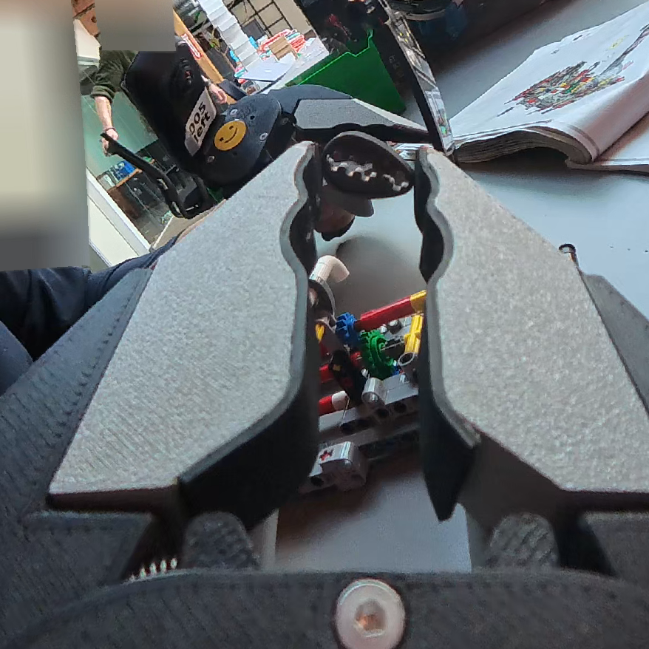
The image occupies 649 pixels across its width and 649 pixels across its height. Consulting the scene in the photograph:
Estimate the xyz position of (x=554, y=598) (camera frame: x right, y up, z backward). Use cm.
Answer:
(2.0, -2.2, -5.5)

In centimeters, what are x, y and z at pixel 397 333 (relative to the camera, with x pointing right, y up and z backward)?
(3.5, 0.0, -27.2)

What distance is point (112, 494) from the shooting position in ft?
0.23

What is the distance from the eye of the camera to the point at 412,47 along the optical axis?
0.579ft

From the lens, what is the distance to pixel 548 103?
1.249 feet

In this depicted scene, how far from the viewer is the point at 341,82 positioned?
70.8 cm

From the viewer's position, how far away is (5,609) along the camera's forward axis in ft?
0.20

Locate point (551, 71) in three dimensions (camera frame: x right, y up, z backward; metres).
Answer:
(0.193, 0.216, -0.454)

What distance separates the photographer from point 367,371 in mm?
257

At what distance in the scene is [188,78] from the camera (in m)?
0.36

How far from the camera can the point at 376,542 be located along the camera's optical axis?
0.710 feet

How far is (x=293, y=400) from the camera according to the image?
76mm
